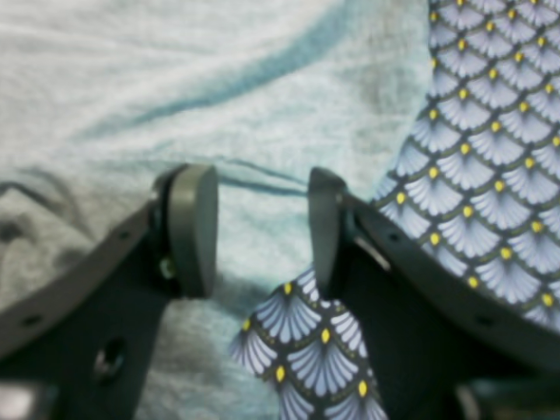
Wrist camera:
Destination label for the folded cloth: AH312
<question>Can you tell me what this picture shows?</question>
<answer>A dark two-fingered gripper is over a rumpled pale blue-grey cloth lying on a dark patterned fabric.</answer>
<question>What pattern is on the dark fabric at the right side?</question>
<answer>It has rows of pale fan or scallop shapes with small yellow dots.</answer>
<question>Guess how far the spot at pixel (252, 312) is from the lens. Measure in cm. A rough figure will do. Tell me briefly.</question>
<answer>16 centimeters.</answer>
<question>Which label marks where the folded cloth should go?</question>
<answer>AH312</answer>
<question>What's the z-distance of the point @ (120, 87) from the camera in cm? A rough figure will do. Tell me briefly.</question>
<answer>Close to 19 centimeters.</answer>
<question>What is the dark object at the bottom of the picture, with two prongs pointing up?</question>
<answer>The robot's gripper</answer>
